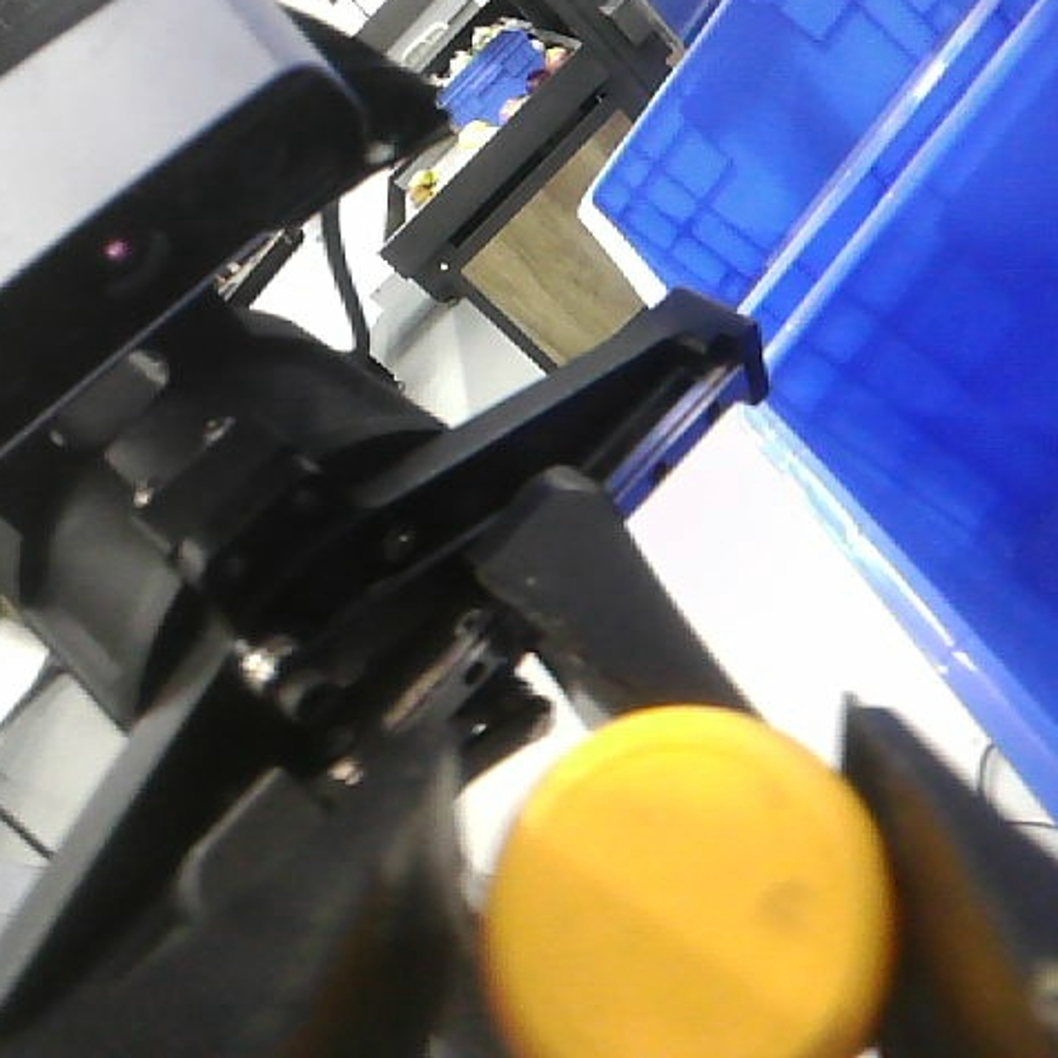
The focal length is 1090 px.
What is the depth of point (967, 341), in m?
0.473
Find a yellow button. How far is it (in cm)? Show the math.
Location: (691, 896)
Edges: (495, 882), (887, 882)
Size in the image = 887 − 495 = 392 px
Actual size ≈ 3.5 cm
Depth = focal length × actual size / size in the image = 1090 × 3.5 / 392 = 9.7 cm
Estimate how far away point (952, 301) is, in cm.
46.5
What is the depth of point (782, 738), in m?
0.103
